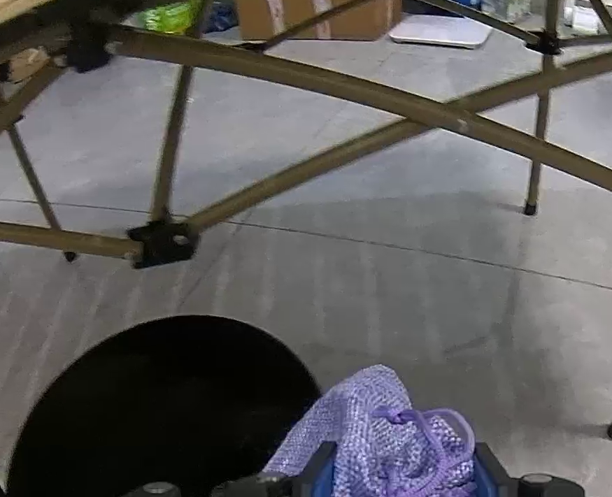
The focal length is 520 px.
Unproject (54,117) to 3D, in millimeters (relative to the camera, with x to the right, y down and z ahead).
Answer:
(-862, -463, 1582)

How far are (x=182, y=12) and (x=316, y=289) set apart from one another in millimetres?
1618

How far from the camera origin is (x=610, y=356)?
0.575 meters

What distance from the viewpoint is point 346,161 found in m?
0.316

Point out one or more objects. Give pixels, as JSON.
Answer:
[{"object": "purple mesh pouch", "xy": [396, 486]}]

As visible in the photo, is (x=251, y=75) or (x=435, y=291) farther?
(x=435, y=291)

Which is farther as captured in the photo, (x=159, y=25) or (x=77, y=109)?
(x=159, y=25)

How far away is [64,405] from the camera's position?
331 mm

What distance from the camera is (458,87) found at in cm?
125.8

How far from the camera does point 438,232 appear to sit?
81.0 centimetres

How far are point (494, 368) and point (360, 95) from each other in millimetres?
445

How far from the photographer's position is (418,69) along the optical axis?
1377 mm

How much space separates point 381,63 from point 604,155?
0.713 m

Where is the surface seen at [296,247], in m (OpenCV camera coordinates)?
(-0.016, -0.002, 0.829)

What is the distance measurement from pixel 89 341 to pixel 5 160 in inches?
39.29

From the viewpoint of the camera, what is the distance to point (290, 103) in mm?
1279

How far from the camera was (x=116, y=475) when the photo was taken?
1.249ft

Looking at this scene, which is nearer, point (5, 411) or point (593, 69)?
point (593, 69)
